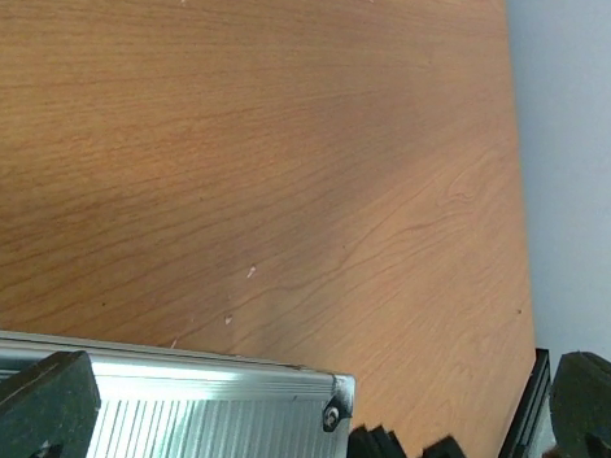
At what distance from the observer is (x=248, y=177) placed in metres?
0.212

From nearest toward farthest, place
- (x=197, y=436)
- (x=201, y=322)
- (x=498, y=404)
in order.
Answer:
(x=197, y=436)
(x=201, y=322)
(x=498, y=404)

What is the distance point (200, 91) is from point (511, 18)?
1.958 ft

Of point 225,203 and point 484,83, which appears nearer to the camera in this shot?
point 225,203

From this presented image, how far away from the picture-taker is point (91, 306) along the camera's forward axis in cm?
15.6

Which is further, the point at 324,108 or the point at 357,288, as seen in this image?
the point at 357,288

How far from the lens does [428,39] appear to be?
366mm

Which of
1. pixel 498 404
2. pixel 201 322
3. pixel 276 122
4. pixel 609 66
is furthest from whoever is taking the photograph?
pixel 609 66

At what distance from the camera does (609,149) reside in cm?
62.9

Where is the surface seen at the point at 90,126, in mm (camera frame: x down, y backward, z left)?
(-31, -153, 65)

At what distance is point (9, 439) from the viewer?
0.074 m

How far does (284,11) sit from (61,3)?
0.108m

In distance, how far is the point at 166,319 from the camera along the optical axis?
0.180m

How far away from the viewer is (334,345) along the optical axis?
0.269 metres

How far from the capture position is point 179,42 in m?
0.179

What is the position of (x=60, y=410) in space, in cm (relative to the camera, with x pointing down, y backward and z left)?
(3.0, -8.7, 4.1)

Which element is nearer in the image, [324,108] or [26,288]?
[26,288]

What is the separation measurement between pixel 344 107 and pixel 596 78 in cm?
50.3

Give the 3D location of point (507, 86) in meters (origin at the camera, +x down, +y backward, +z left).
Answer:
(-0.160, -0.554, -0.227)

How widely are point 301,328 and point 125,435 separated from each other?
0.133 meters

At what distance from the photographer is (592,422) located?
8.3cm

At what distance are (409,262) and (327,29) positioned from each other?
164mm

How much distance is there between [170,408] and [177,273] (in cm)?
6.5
